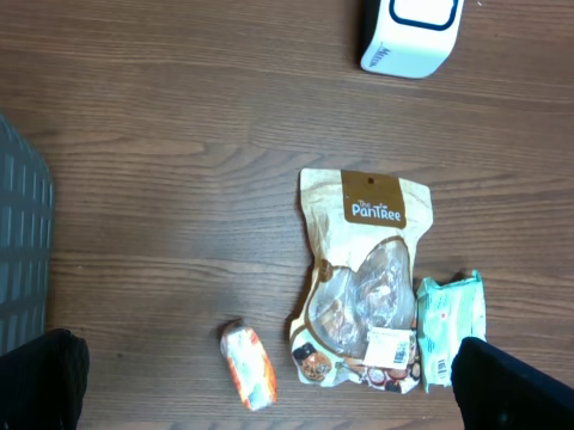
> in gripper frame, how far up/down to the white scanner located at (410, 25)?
7.4 centimeters up
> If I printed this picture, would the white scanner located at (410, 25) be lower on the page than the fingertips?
no
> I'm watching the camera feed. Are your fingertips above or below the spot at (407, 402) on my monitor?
above
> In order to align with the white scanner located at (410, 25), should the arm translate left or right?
right
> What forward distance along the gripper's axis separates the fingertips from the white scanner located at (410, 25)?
37.0 centimeters
